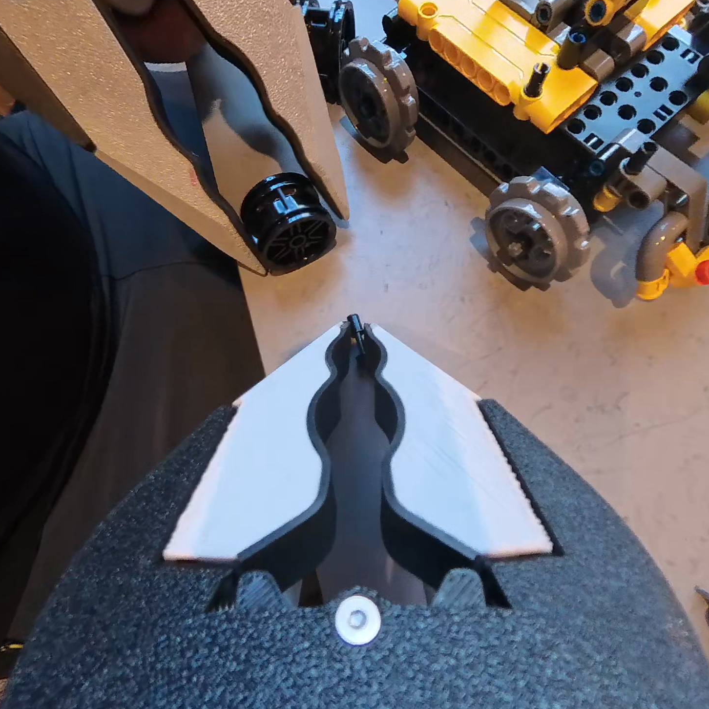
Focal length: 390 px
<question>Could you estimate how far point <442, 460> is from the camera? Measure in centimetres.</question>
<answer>Approximately 7.9 cm</answer>
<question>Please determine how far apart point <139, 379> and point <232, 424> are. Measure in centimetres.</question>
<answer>Approximately 20.3 cm</answer>
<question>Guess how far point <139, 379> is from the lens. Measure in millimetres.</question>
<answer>Approximately 259 mm</answer>
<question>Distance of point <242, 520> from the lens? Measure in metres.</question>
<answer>Approximately 0.068 m</answer>
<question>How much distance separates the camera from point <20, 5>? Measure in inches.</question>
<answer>Approximately 4.4 in</answer>
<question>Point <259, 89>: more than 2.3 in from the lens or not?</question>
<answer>Yes</answer>
